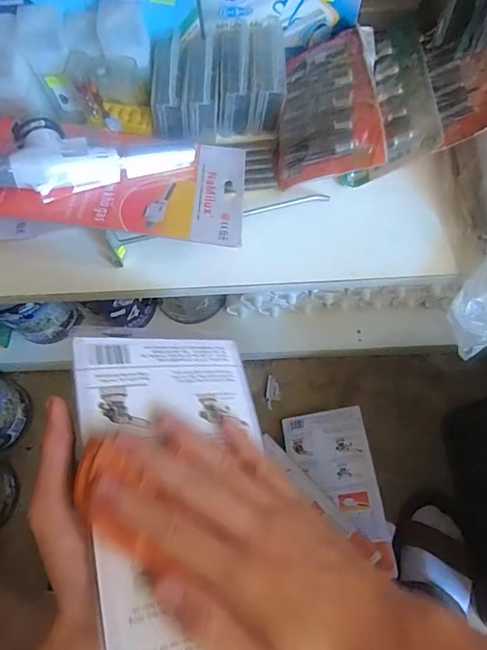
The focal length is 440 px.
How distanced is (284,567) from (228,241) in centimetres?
24.0

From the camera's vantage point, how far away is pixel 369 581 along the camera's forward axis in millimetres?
234

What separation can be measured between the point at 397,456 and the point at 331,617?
49.8 cm

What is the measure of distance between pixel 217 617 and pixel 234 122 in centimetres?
39.3

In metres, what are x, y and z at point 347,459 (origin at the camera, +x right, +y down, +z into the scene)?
(0.149, 0.191, 0.620)

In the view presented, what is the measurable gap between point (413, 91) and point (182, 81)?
0.207 m

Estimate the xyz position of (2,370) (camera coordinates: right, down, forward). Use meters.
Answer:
(-0.396, 0.074, 0.714)

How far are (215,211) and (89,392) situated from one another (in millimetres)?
195

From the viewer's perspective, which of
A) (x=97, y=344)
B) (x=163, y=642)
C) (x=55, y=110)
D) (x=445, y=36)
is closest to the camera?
(x=163, y=642)

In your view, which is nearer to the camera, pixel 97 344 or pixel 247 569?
pixel 247 569

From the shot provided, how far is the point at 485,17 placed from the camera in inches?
13.69

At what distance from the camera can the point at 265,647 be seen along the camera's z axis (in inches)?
8.06

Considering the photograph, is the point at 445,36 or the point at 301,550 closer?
the point at 301,550

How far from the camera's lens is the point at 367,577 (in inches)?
9.29

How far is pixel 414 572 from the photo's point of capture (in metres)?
0.569

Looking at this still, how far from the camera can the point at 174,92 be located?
380 mm

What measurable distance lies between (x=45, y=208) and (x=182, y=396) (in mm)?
197

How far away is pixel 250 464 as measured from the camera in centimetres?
26.8

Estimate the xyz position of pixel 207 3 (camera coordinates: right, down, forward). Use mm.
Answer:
(-32, -281, 381)

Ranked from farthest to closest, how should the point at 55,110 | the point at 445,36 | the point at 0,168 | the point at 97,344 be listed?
the point at 55,110 > the point at 445,36 > the point at 0,168 > the point at 97,344

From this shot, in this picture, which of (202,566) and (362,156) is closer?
(202,566)

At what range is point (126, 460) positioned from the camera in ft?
0.757

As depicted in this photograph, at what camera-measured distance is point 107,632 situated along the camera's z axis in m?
0.200
